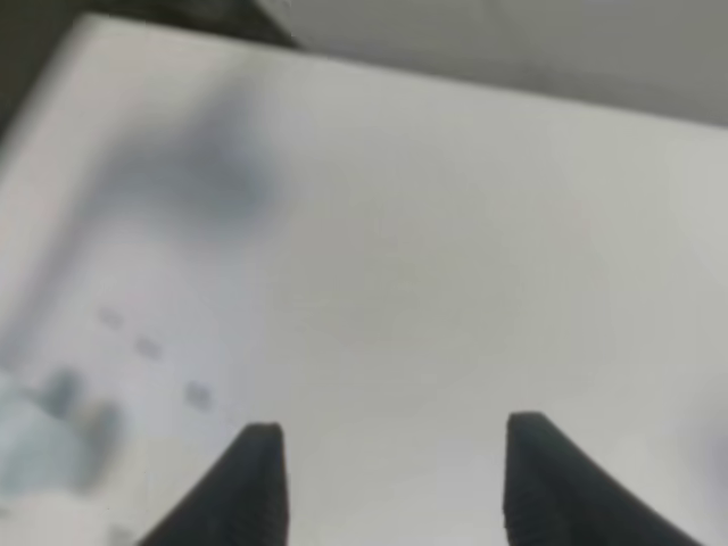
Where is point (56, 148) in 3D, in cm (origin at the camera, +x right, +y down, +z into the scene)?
(-28.4, -12.0, 64.3)

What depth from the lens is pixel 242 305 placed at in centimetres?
37.6

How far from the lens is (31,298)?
0.555 m

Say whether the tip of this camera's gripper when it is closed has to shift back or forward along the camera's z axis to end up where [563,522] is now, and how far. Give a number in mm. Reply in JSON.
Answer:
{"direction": "back", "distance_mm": 32}

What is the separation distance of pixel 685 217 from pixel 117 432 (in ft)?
1.055

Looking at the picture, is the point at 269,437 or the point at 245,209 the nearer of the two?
the point at 269,437

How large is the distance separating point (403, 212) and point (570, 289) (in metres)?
0.098

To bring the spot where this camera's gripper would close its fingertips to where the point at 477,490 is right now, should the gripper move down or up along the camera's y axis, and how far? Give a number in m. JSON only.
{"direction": "down", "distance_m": 0.046}

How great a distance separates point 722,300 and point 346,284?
0.166 metres

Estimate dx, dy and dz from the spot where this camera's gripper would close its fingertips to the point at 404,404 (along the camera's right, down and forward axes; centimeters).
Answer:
(1.3, 2.2, 16.3)

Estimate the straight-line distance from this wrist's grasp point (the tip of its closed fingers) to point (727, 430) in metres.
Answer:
0.133

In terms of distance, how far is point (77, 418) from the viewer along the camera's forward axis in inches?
17.16

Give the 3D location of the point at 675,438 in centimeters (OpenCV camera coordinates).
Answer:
(9.6, 4.9, 21.2)

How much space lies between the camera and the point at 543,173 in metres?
0.281

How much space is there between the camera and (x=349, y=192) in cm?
35.5

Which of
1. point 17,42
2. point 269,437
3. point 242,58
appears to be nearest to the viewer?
point 269,437

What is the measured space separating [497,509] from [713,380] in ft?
0.271

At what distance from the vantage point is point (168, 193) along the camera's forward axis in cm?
47.5

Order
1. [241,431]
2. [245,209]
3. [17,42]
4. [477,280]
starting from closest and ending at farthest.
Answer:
[477,280] → [241,431] → [245,209] → [17,42]

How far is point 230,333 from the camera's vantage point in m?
0.372

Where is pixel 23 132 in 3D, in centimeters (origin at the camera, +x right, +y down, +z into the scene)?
(-35.8, -15.4, 73.3)

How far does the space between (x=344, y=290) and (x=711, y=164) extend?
0.164 metres

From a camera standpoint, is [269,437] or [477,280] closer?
[269,437]

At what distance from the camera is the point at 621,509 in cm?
8.5

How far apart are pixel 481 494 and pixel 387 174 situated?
16.4 centimetres

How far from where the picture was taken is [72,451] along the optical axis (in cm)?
42.2

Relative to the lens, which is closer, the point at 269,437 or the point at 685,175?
the point at 269,437
